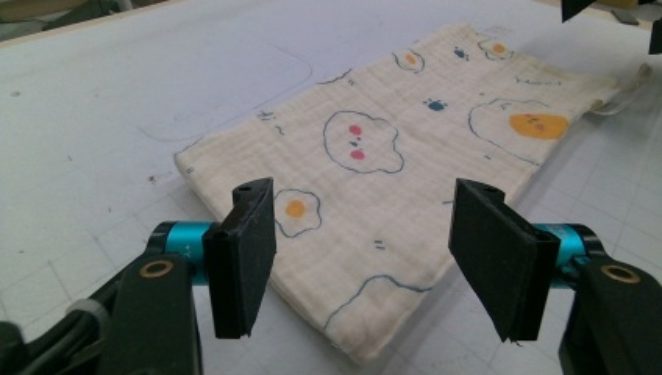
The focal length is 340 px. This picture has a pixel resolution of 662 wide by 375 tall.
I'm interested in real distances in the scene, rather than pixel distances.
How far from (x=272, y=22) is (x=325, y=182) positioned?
0.254 m

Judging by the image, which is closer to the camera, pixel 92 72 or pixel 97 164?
pixel 97 164

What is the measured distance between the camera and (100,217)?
169 mm

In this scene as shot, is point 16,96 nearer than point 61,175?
No

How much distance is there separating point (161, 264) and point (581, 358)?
0.085m

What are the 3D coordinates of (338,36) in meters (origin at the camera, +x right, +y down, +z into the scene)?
(0.008, -0.150, 0.338)

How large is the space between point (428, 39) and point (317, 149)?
0.550 ft

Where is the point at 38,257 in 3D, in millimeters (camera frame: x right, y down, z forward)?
(-132, 32, 152)

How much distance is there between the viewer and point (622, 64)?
317 mm

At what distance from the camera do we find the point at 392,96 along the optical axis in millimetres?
237

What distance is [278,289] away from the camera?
0.140 m

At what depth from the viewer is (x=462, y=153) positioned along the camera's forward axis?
0.202 m

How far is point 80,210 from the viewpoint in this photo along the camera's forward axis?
0.564 ft

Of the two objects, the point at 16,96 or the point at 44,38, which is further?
the point at 44,38

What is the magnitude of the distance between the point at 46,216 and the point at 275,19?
0.948 feet

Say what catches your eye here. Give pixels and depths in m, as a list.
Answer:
- cloth (405, 147): 0.205 m

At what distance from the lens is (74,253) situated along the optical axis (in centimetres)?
15.4

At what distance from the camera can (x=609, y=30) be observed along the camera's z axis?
378 millimetres
